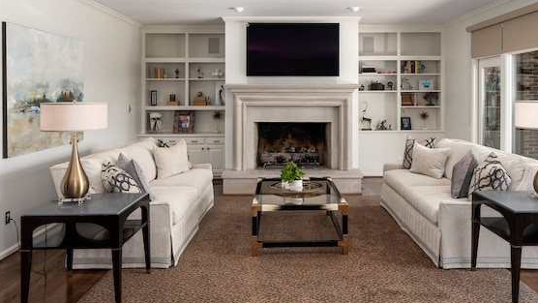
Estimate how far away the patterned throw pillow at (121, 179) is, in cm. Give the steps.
Edge pixels: (102, 187), (139, 187)
True span ≈ 29.1 cm
Span in pixels = 139 - 102 = 37 px
Focal length ≈ 450 px
Distance = focal length · true span / span in pixels = 450 · 29.1 / 37 = 353.9 cm
